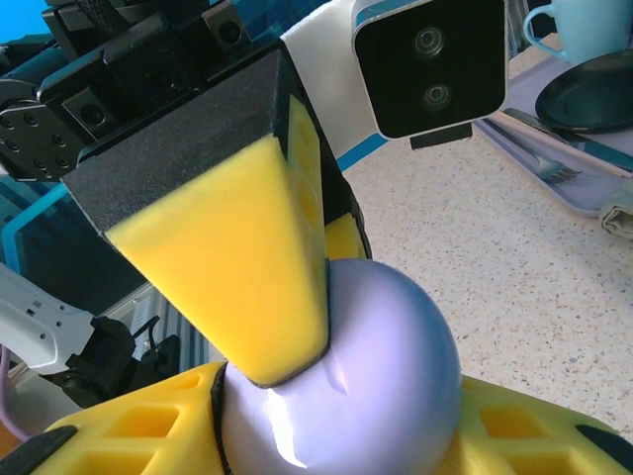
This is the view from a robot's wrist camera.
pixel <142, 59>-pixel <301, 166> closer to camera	pixel <301, 166>
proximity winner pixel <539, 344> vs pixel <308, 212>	pixel <308, 212>
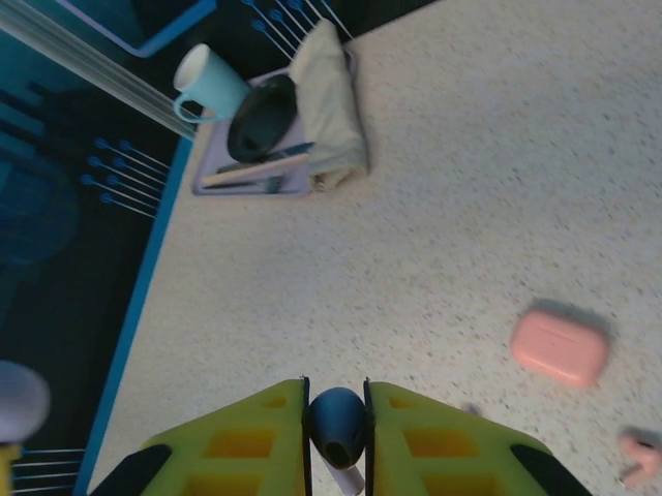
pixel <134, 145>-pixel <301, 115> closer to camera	pixel <301, 115>
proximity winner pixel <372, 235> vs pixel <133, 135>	pixel <372, 235>
